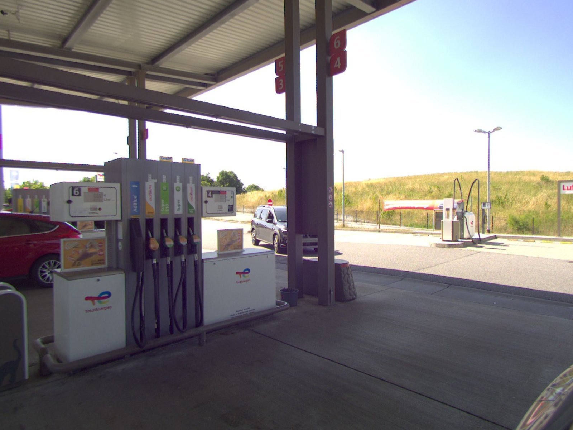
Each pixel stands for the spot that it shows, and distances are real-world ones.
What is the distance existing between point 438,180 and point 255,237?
147ft

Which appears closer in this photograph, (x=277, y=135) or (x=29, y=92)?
(x=29, y=92)

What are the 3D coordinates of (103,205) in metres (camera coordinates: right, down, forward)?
(-1.79, -0.09, 3.40)

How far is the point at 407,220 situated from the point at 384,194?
475 inches

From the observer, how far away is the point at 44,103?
3505mm

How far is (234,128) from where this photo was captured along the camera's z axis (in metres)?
5.15

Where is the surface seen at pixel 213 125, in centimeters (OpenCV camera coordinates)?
(-102, -119, 489)

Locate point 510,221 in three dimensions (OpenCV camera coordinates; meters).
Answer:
(20.71, 0.58, 33.66)

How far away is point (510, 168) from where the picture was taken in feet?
213

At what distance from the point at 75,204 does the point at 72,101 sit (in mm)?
1169

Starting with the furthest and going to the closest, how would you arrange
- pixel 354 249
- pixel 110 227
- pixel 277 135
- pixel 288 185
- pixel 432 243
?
1. pixel 432 243
2. pixel 354 249
3. pixel 288 185
4. pixel 277 135
5. pixel 110 227

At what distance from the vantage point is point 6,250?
631 cm

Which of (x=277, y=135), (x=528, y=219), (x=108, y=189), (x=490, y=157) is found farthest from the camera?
(x=528, y=219)

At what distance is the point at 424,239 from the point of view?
16.2 m

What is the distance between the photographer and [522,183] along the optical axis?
1727 inches

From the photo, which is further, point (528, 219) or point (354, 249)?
point (528, 219)

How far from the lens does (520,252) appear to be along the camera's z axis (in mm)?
12213

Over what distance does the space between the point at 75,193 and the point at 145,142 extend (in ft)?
26.1

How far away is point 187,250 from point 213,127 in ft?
5.87

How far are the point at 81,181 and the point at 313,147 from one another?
3.76 meters

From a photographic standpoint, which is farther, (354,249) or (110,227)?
(354,249)

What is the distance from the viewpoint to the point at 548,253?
1202cm

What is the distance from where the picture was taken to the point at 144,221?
3.69 metres
